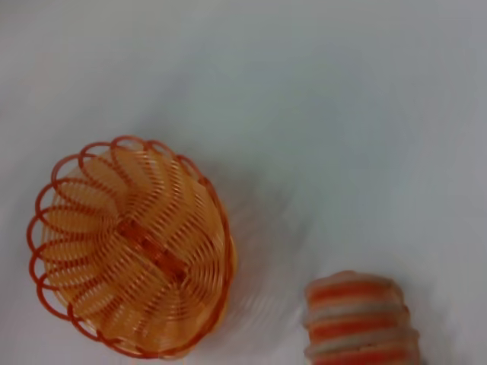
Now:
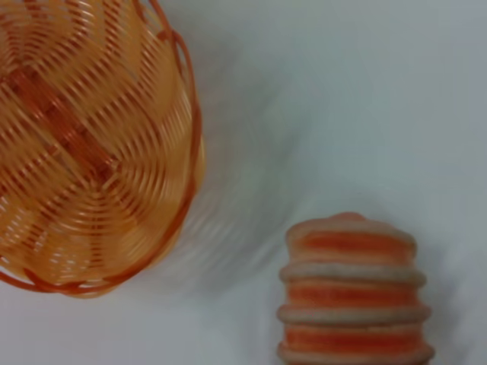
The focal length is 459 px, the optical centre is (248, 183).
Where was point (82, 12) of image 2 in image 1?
[156, 177]
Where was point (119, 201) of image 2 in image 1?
[192, 293]
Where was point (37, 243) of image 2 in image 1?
[144, 331]
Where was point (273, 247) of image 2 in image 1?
[302, 308]
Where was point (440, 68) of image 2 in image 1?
[399, 154]
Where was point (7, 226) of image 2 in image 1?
[124, 322]
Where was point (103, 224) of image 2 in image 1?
[184, 311]
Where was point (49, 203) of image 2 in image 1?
[150, 303]
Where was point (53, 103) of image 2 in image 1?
[146, 237]
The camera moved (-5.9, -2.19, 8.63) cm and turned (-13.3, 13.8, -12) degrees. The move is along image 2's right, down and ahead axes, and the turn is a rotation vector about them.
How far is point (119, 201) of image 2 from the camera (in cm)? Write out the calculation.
In image 1: (192, 293)
Lens distortion: small
With the camera's turn undone = (192, 293) rotated by (13.3, -13.8, 12) degrees = (66, 162)
Shift in x = 66 - 119 = -53 px
Pixels from centre = 66 - 248 = -182 px
Depth = (focal length * move right - pixels from centre * move ahead) / shift = (459 * (-5.9) - (-182) * 8.63) / (-53) = (-2708.1 - (-1570.66)) / (-53) = -1137.44 / (-53) = 21.5 cm
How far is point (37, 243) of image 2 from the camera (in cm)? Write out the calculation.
In image 1: (144, 331)
Lens distortion: small
With the camera's turn undone = (144, 331) rotated by (13.3, -13.8, 12) degrees = (6, 191)
Shift in y = 191 - 243 = -52 px
Pixels from centre = 191 - 183 = 8 px
Depth = (focal length * move down - pixels from centre * move ahead) / shift = (459 * (-2.19) - 8 * 8.63) / (-52) = (-1005.21 - 69.04) / (-52) = -1074.25 / (-52) = 20.7 cm
